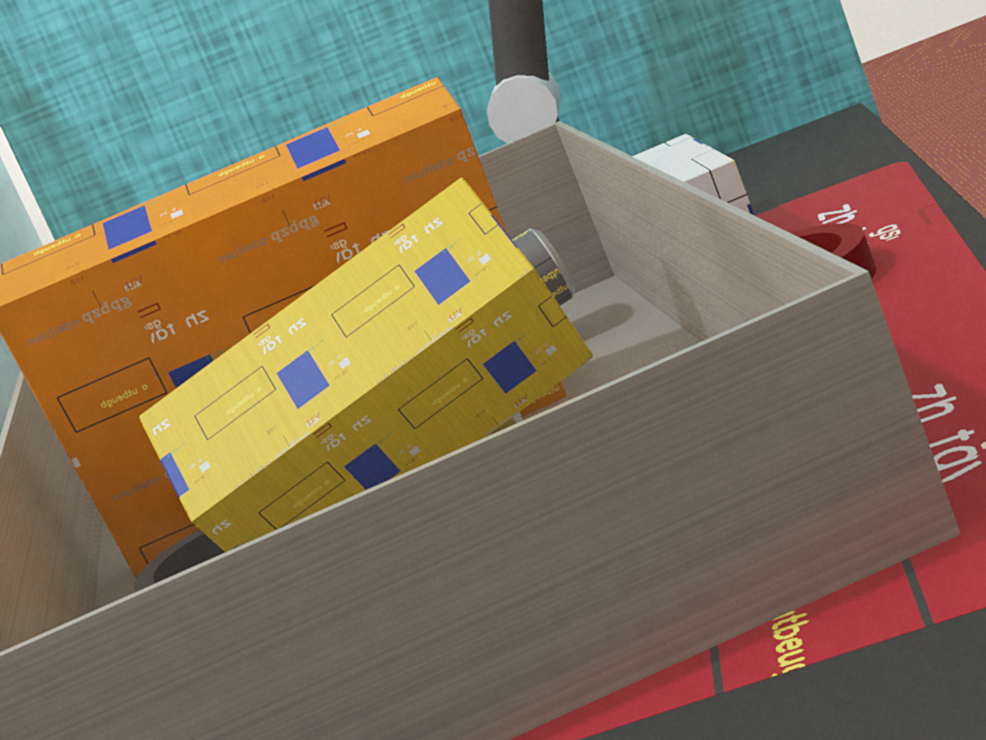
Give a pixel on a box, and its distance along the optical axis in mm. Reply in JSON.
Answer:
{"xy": [367, 375], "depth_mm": 831}

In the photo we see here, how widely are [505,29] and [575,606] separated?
77.4 cm

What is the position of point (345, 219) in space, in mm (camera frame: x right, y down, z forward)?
(-82, -83, 1051)

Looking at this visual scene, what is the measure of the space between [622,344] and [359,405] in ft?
1.295

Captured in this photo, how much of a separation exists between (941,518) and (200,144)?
0.948m

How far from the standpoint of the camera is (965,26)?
17.770 ft

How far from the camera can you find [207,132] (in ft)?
5.206

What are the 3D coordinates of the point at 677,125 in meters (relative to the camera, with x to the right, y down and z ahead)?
(0.153, -0.203, 1.582)

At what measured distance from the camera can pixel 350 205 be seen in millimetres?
1048

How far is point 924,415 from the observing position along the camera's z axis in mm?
914

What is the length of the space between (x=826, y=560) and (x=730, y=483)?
0.054 m

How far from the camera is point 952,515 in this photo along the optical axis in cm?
78.2

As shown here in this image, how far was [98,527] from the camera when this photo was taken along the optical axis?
1.254m

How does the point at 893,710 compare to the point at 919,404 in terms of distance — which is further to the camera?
the point at 919,404

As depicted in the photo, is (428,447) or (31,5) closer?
(428,447)

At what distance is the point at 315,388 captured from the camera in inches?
33.06

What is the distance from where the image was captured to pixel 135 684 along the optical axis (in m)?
0.739

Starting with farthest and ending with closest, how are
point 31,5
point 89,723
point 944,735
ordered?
1. point 31,5
2. point 89,723
3. point 944,735
